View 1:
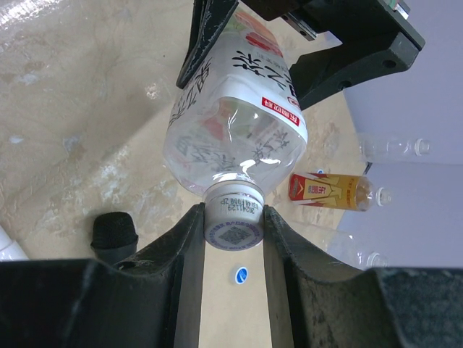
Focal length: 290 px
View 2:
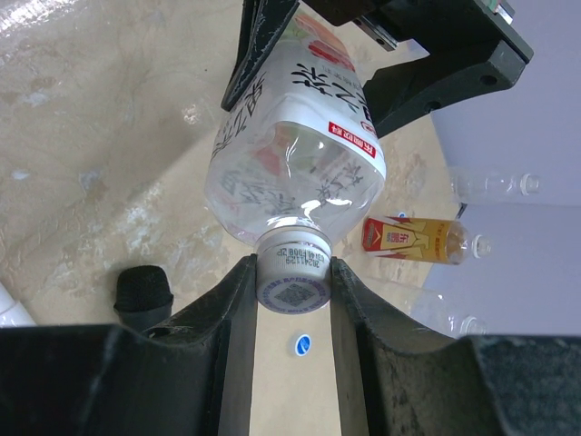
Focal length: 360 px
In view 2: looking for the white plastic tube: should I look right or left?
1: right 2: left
2
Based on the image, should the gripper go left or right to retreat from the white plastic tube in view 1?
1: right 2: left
1
